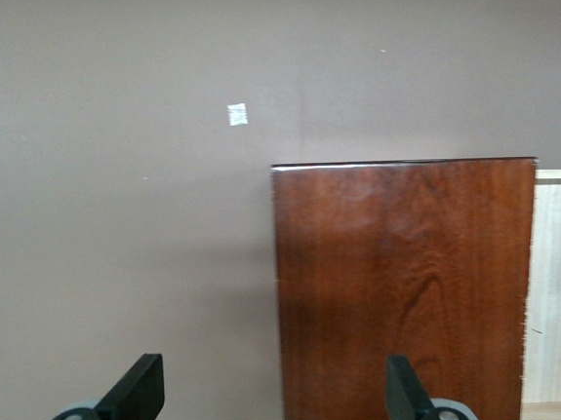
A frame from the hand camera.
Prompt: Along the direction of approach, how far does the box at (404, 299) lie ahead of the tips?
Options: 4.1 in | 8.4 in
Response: 8.4 in

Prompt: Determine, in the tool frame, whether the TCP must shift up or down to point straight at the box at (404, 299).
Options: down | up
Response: down

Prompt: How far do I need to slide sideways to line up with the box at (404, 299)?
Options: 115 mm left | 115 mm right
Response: 115 mm right

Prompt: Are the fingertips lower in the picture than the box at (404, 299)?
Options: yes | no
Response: yes

